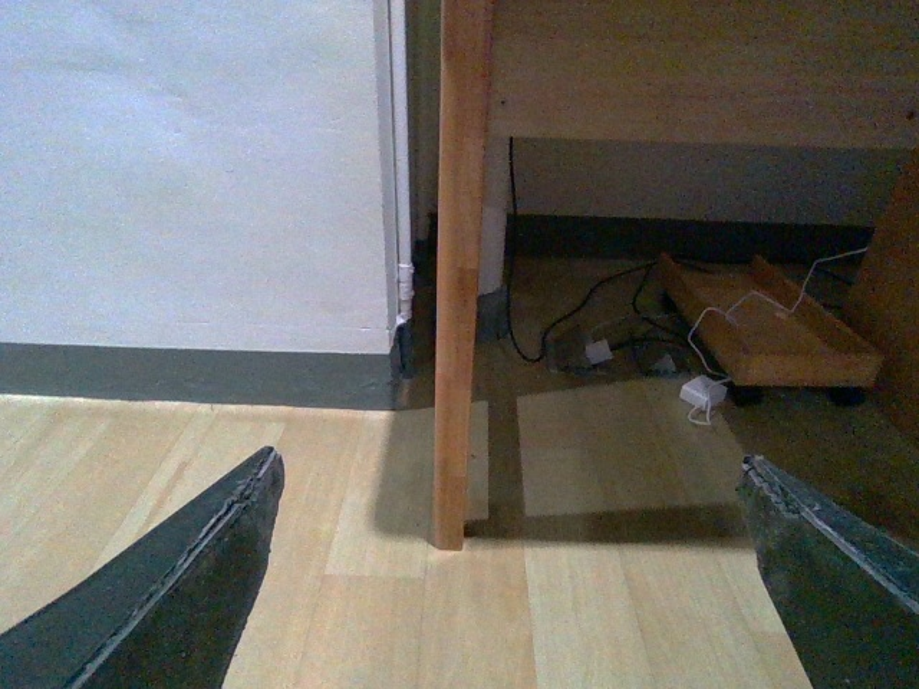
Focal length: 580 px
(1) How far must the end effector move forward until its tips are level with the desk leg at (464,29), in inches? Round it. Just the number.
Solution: 17
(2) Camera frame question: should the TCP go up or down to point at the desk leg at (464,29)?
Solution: up
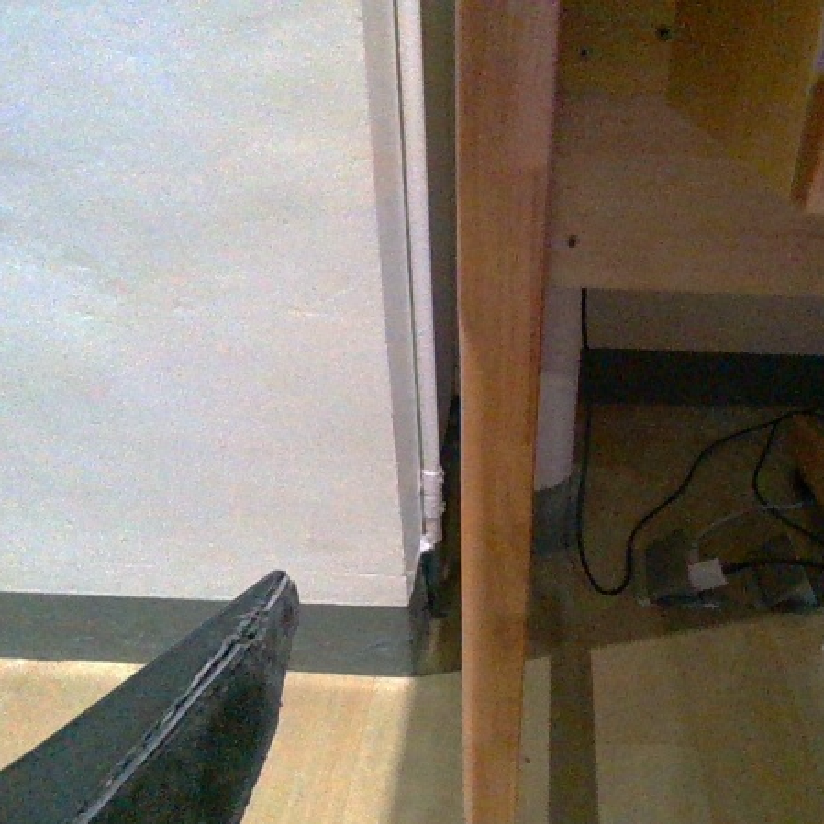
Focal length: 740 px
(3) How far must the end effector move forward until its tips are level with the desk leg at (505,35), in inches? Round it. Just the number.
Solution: 9
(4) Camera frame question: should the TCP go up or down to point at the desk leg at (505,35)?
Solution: up
